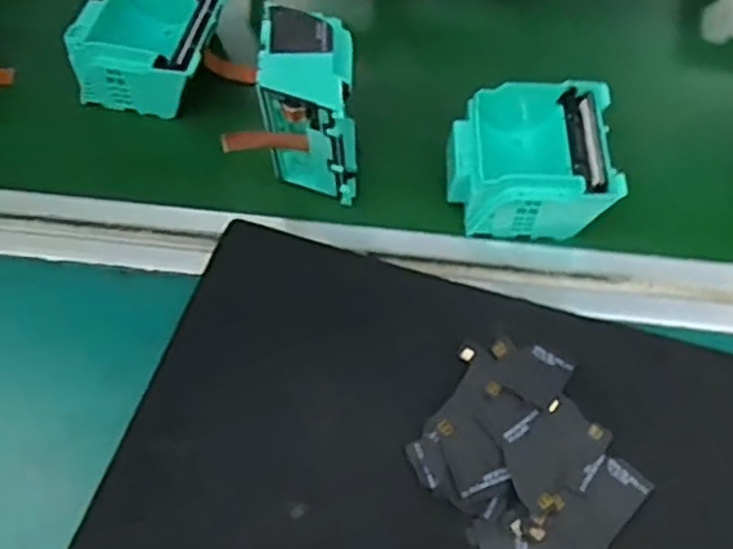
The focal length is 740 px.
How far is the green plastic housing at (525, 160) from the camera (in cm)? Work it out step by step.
Edges: (445, 177), (626, 177)
Real span ≈ 9.2 cm
Span in the image = 626 - 445 = 181 px
Depth = focal length × real span / span in the image = 740 × 9.2 / 181 = 37.6 cm
